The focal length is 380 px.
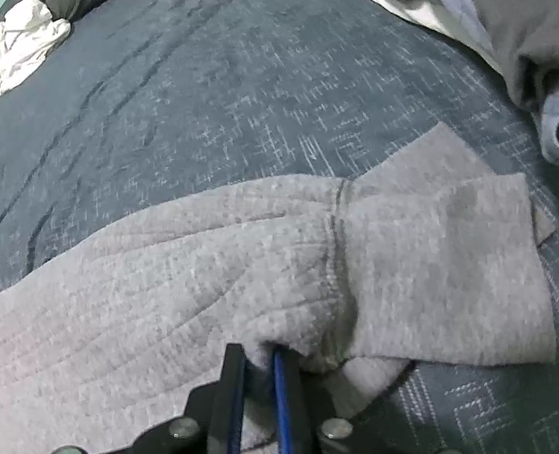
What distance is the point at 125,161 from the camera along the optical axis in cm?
30.8

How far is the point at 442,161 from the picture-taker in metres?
0.17

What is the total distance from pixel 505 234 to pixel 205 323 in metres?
0.14

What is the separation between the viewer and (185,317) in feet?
0.55

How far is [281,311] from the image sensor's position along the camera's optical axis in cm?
13.7

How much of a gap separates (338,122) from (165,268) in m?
0.13

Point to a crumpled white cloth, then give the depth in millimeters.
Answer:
(19,46), 694 millimeters

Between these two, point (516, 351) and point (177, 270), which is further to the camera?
point (177, 270)

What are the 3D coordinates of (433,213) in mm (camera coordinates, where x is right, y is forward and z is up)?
(64, 147, 6)

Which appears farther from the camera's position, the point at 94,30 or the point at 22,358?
the point at 94,30

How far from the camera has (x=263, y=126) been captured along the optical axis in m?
0.25

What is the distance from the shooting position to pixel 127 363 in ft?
0.57

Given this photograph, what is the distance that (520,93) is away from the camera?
97mm

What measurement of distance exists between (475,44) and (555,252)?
0.398 feet

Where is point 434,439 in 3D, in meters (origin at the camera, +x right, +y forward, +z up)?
(0.057, 0.110, -0.074)

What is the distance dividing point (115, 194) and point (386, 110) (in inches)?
8.55

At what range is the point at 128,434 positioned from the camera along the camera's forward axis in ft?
0.50

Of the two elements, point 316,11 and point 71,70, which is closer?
point 316,11
